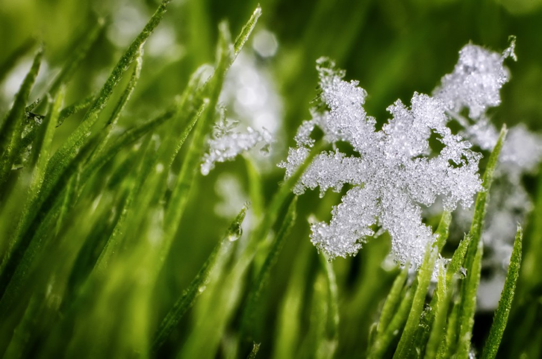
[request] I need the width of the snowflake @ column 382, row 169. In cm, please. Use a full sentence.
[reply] A grasp on the snowflake @ column 382, row 169 requires a jaw opening of about 1.2 cm.
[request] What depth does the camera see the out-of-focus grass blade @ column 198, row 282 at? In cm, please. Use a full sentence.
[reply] From where the picture was taken, the out-of-focus grass blade @ column 198, row 282 is about 3.7 cm away.
